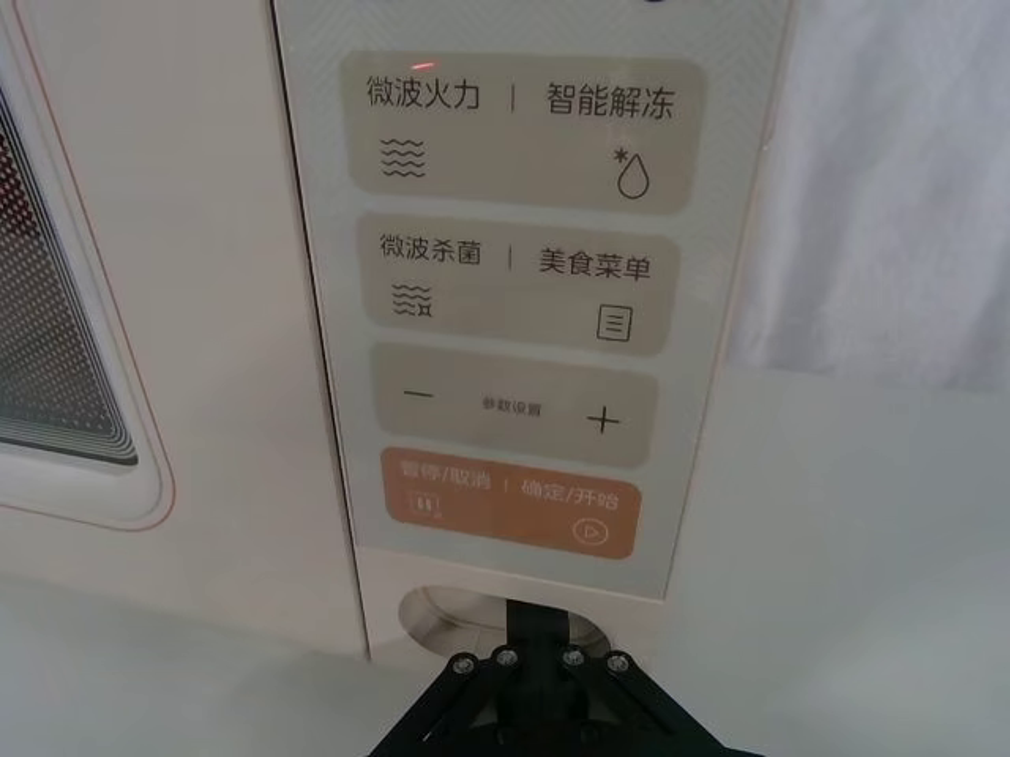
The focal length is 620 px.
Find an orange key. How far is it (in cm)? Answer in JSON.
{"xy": [508, 502], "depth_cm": 13.9}
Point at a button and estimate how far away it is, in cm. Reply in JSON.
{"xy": [445, 491], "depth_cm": 14.2}
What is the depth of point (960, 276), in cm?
39.4
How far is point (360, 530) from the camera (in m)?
0.156
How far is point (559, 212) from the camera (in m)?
0.103
